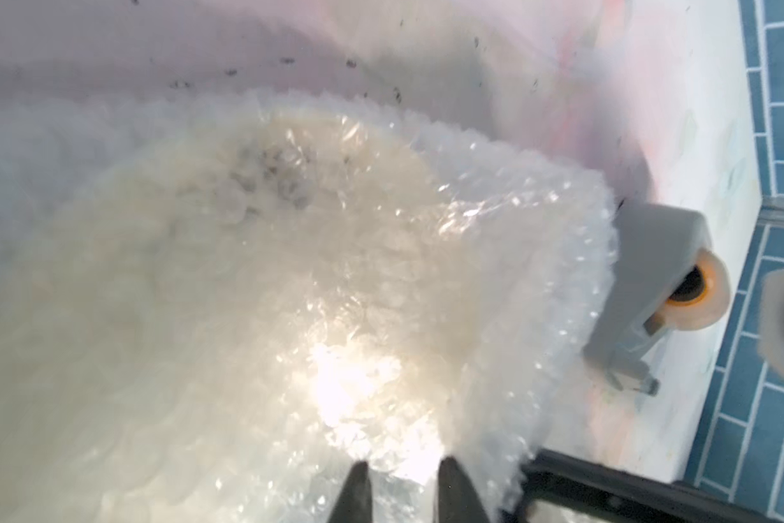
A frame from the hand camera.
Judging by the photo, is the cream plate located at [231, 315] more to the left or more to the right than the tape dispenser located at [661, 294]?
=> Left.
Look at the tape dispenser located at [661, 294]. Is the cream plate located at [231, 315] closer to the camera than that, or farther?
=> Closer.
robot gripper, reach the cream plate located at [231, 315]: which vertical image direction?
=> Up.
